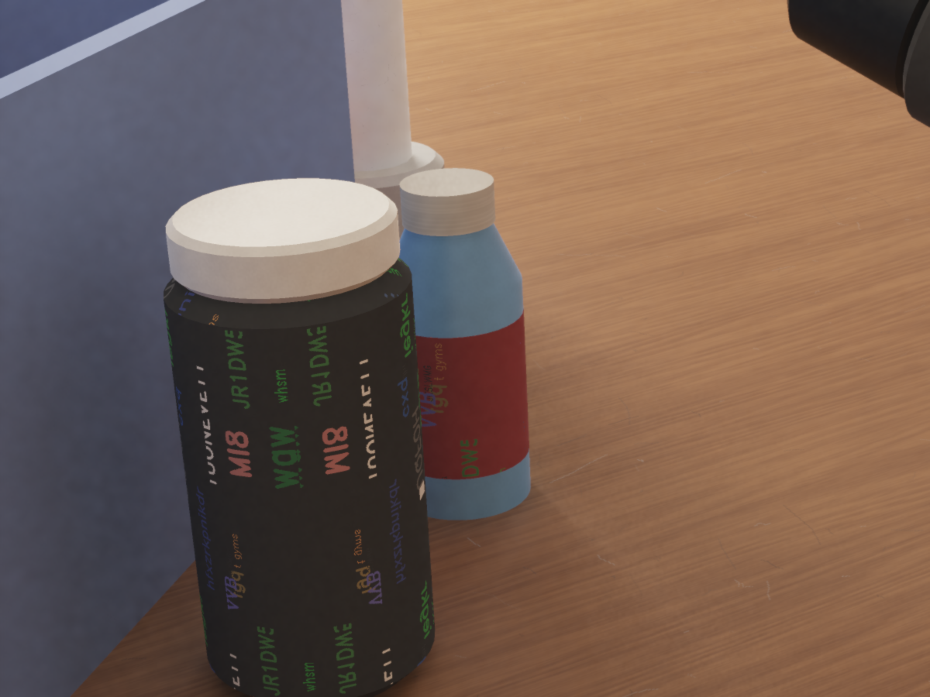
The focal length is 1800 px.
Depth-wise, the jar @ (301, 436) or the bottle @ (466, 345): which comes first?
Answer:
the jar
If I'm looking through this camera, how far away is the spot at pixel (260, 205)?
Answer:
47 centimeters
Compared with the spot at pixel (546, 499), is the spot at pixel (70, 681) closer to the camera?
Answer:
yes
